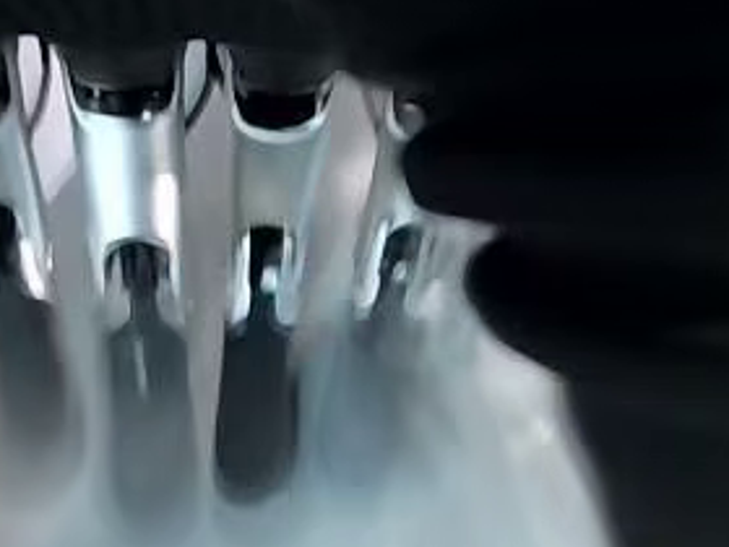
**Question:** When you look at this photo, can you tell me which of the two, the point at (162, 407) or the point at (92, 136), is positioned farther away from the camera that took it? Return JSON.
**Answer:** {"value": "point at (162, 407)"}

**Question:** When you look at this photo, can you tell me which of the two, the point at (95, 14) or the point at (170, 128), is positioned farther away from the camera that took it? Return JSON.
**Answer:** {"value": "point at (170, 128)"}

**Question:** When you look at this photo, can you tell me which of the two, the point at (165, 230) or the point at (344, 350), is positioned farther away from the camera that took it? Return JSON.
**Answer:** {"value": "point at (344, 350)"}

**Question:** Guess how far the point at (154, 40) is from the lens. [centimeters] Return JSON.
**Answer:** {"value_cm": 8.0}

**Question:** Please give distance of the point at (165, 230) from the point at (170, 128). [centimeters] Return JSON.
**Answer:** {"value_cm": 1.7}

